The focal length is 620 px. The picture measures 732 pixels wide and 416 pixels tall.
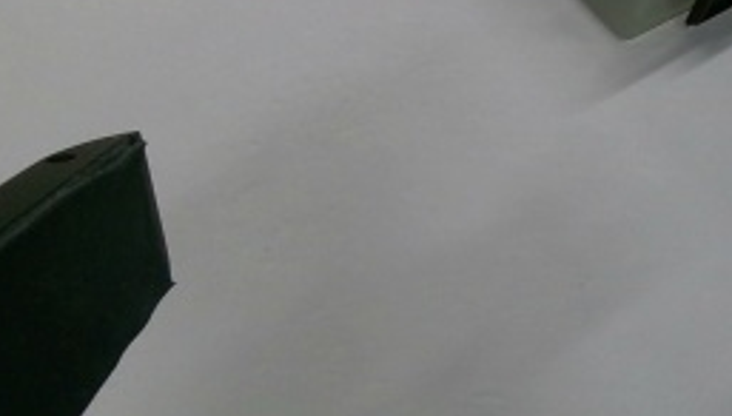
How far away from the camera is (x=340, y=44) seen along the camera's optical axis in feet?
0.725

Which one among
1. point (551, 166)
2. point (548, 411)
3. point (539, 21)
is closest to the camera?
point (548, 411)

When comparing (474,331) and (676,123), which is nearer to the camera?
(474,331)

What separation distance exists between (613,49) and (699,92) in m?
0.032

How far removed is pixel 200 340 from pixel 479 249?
0.273ft

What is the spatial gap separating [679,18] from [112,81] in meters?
0.201

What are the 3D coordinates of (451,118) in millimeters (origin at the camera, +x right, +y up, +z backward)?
(29, 30, -203)

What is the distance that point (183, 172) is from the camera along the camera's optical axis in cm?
20.3

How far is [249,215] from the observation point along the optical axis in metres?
0.194

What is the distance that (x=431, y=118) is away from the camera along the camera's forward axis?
20.4cm

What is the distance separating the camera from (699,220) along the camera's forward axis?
0.178 m

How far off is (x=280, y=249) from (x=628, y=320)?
0.337 ft

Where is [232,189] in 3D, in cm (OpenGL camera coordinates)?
(-4.1, 0.6, -19.8)

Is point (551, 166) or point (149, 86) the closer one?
point (551, 166)

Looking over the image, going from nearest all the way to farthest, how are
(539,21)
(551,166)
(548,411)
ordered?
1. (548,411)
2. (551,166)
3. (539,21)

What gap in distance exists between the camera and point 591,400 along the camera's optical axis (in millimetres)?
159

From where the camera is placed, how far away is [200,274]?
0.611 feet

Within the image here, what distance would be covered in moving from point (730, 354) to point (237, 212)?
0.149 meters

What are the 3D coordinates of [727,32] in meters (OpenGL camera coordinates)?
(0.130, 0.063, -0.208)

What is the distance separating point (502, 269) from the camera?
0.584 feet

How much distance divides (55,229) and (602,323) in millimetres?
142

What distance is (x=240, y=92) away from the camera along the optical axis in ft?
0.706
